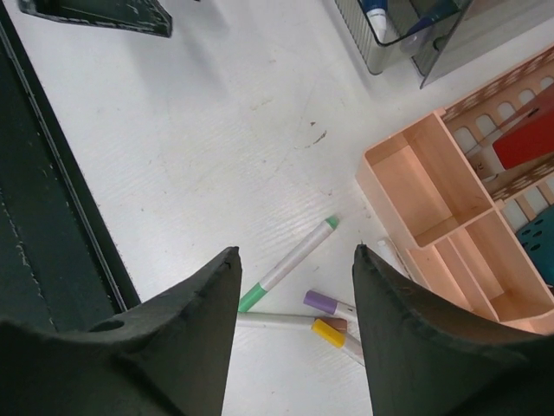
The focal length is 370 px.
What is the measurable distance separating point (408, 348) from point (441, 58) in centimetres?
31.9

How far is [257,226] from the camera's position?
1.206 ft

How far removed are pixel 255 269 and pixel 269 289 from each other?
0.023m

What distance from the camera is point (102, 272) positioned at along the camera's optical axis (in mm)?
388

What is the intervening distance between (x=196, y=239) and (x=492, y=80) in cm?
29.0

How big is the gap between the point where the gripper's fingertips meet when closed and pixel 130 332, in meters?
0.086

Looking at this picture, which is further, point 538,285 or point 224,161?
point 224,161

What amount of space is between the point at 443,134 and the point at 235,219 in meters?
0.204

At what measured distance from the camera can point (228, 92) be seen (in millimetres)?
386

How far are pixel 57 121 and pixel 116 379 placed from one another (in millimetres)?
433

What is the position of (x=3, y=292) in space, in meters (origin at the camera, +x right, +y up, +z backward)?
(-0.281, -0.087, -0.398)

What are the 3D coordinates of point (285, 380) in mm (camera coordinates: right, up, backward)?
(8, -162, -349)

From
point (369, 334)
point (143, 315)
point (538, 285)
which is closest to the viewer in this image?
point (143, 315)

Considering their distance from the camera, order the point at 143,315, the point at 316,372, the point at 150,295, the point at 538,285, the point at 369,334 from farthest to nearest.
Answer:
the point at 150,295, the point at 316,372, the point at 538,285, the point at 369,334, the point at 143,315

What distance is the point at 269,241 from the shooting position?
0.364m

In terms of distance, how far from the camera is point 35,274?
0.395 metres

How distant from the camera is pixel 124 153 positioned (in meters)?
0.395

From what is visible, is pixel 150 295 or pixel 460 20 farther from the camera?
pixel 150 295

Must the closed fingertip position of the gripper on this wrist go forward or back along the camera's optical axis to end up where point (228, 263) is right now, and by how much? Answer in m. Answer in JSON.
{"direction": "back", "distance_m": 0.025}

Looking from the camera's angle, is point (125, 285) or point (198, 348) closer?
point (198, 348)

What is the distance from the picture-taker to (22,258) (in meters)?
0.399

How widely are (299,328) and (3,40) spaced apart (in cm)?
44.5

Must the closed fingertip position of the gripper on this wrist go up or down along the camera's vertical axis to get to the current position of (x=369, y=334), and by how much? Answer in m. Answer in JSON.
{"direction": "down", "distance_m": 0.019}

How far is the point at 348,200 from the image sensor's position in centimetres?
35.8

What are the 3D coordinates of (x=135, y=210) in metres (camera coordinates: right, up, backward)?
(-0.142, -0.002, -0.387)

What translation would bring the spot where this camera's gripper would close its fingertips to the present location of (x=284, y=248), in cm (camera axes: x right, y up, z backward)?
(-0.1, -2.0, -21.3)

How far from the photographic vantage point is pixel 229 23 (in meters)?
0.393
